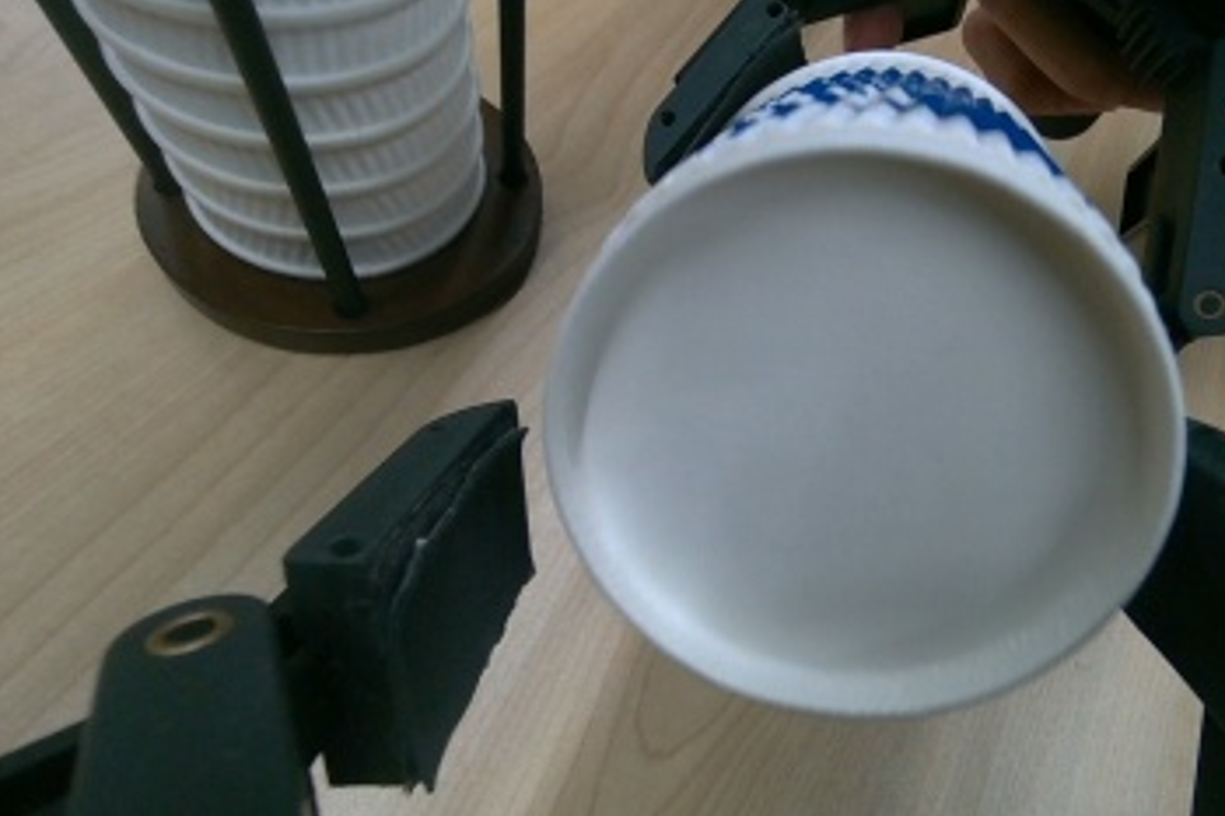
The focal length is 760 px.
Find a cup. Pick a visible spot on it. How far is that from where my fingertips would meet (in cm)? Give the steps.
Where the fingertips would meet: at (793, 453), depth ≈ 11.4 cm
Cup: at (866, 436), depth ≈ 6.7 cm
Ahead = object depth − fingertip depth = 6.7 − 11.4 = -4.7 cm
Right of the fingertips ≈ 0.3 cm
Down from the fingertips ≈ -0.5 cm
Distance = √(ahead² + right² + down²) = √((-4.7)² + 0.3² + (-0.5)²) = 4.7 cm
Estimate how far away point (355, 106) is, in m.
0.16
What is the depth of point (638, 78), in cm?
28.9
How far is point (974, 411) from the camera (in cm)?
6.6
